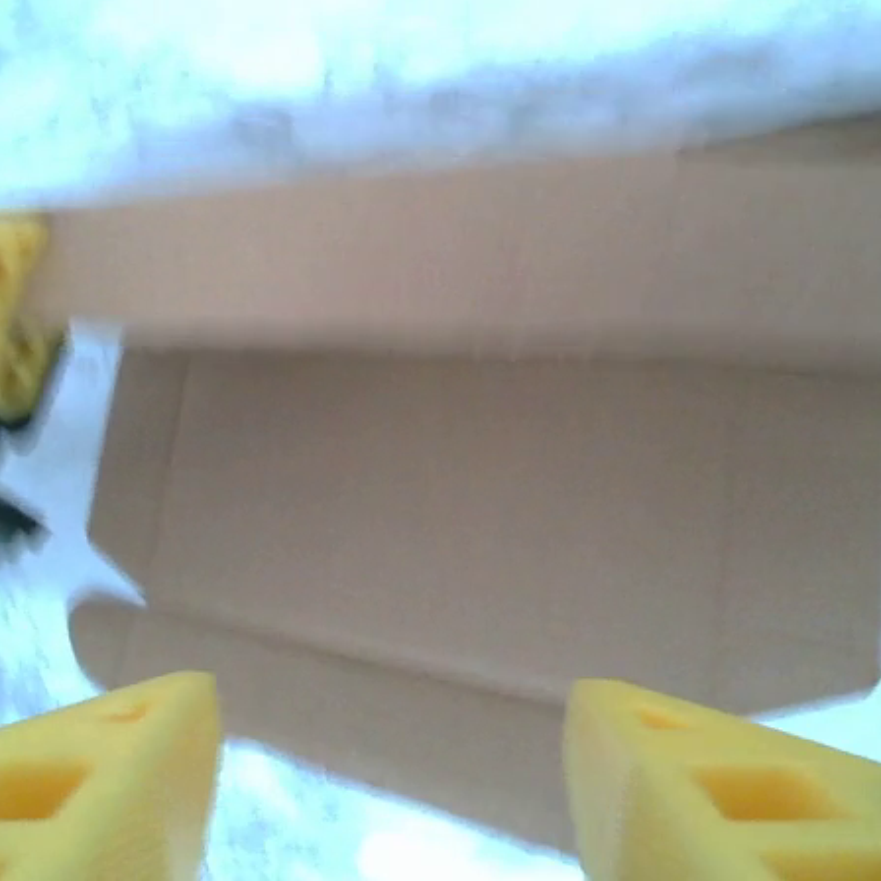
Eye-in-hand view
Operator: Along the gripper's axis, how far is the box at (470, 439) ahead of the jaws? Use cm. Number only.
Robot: 22
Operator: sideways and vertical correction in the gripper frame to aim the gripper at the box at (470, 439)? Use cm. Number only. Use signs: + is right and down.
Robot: [3, 7]
